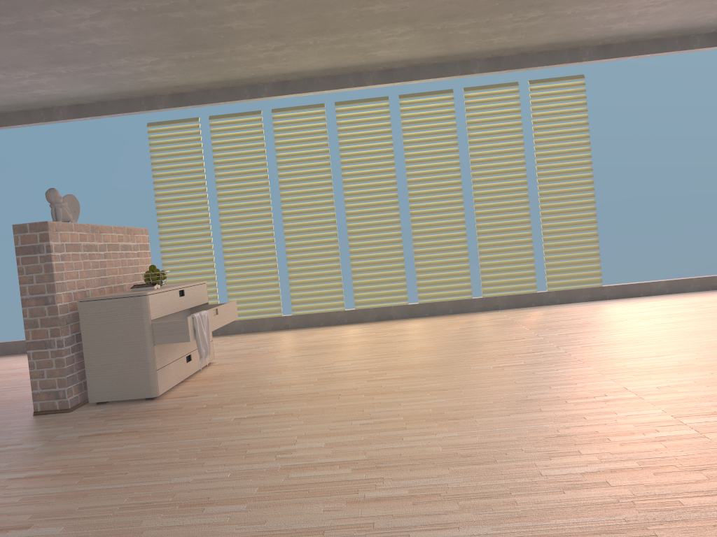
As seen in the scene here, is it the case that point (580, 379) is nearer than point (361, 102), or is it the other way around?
point (580, 379)

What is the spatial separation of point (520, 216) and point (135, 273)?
3651 mm

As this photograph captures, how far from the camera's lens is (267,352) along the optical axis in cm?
486

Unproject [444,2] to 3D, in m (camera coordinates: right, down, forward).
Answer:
(0.63, -1.95, 4.53)

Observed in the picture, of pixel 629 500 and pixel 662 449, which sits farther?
pixel 662 449

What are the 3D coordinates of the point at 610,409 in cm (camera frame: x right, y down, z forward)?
(101, 57, 249)

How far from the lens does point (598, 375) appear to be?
10.1 feet

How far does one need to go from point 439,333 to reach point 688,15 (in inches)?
139

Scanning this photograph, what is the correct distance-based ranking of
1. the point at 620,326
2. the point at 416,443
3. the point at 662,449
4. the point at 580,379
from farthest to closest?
the point at 620,326, the point at 580,379, the point at 416,443, the point at 662,449

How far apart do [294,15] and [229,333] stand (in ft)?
10.4

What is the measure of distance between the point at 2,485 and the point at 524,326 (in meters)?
3.74

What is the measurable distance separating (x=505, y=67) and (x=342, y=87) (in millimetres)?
1605

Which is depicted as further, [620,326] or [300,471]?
[620,326]

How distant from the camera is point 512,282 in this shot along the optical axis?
20.2 feet

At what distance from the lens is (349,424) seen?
8.64ft

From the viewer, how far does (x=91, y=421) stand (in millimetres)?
3140

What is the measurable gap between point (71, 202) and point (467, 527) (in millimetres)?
3157

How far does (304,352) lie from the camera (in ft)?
15.3

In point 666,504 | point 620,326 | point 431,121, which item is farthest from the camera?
point 431,121

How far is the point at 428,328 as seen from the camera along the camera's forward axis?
534 centimetres

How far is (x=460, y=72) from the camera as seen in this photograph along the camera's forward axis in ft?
19.9

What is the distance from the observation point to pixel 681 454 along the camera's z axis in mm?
1946

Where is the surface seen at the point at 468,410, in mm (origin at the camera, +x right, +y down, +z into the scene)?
(476, 612, 2679)
